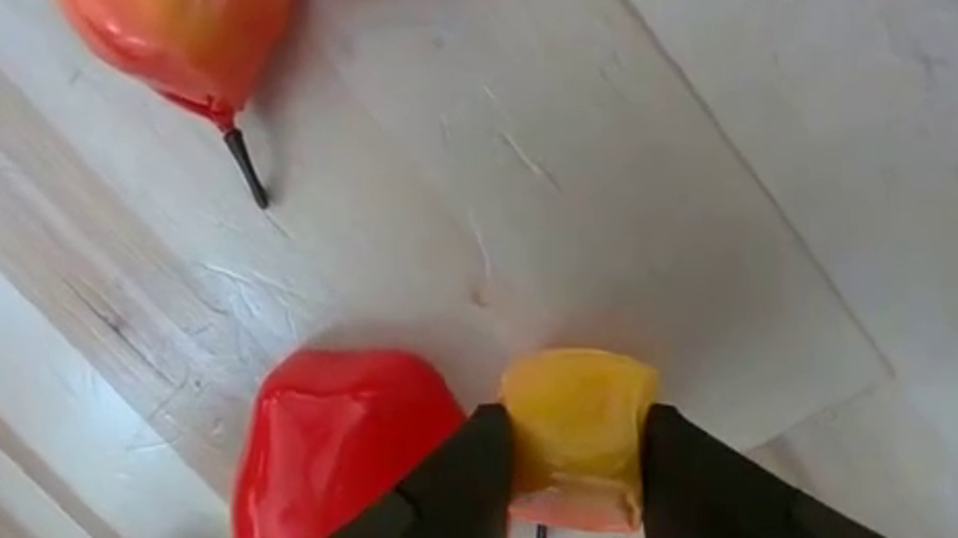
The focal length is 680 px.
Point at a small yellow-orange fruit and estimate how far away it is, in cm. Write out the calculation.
Pixel: (574, 437)
Opposite edges: (568, 528), (581, 348)
Size in pixels = sqrt((581 - 568)^2 + (528 - 348)^2) = 180 px
Actual size ≈ 2.8 cm
Distance = focal length * actual size / size in pixels = 680 * 2.8 / 180 = 10.6 cm
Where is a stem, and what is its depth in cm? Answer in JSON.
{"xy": [245, 164], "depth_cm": 11.7}
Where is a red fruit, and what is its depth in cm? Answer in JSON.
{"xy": [338, 472], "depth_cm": 11.7}
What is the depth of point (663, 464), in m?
0.09
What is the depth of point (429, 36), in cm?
10.6
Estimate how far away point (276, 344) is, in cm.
13.6
